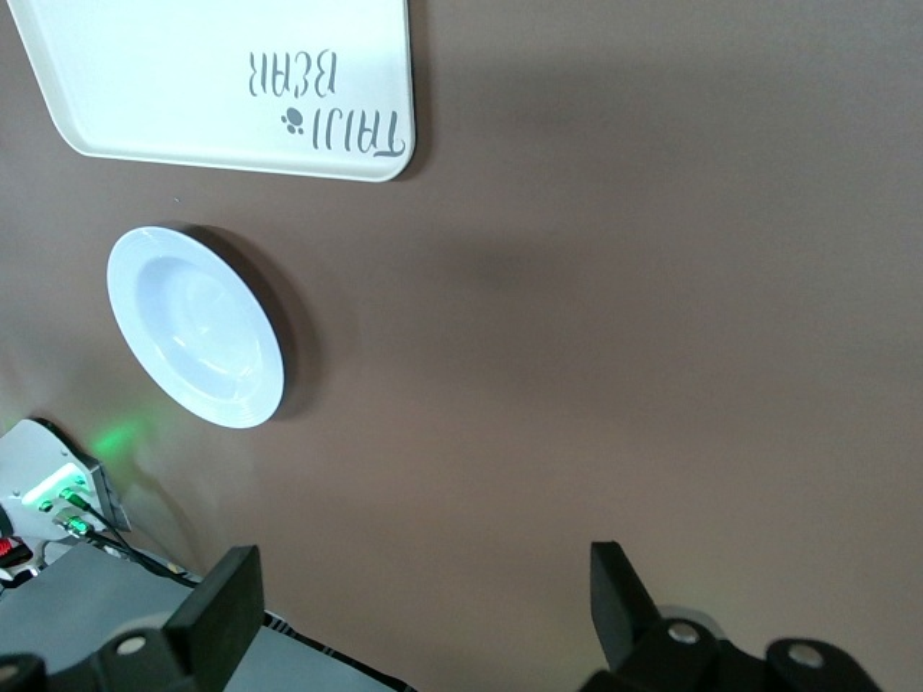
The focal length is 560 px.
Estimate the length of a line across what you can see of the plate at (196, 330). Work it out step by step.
Actual size ≈ 21.5 cm
Edge pixels: (123, 236), (268, 417)
Size in the image = √((268 − 123)² + (417 − 236)²) = 232 px
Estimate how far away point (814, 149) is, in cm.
29.6
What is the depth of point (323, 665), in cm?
85.7
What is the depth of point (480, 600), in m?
0.611
